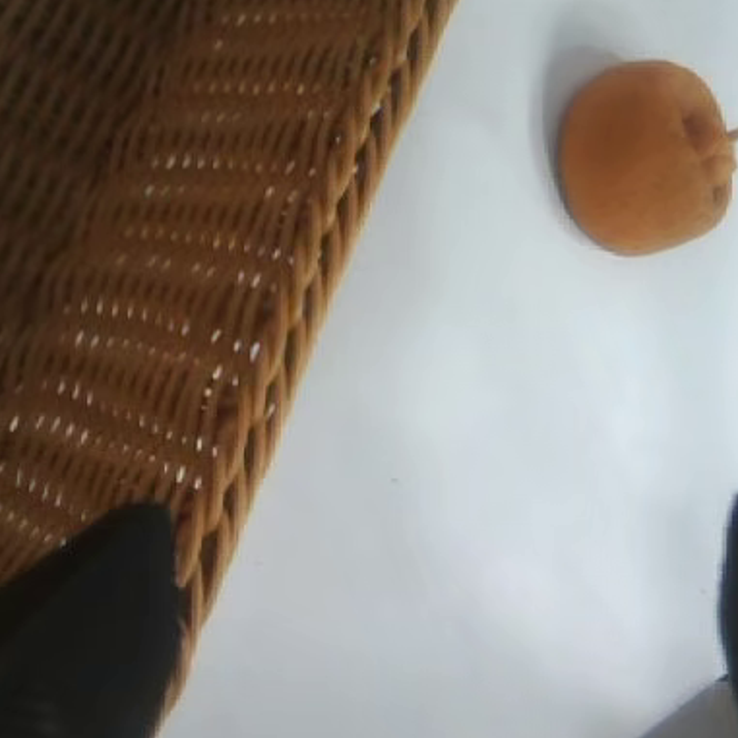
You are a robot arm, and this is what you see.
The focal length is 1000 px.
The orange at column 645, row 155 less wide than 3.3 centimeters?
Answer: no
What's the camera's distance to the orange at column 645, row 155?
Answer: Maybe 40.1 centimeters.
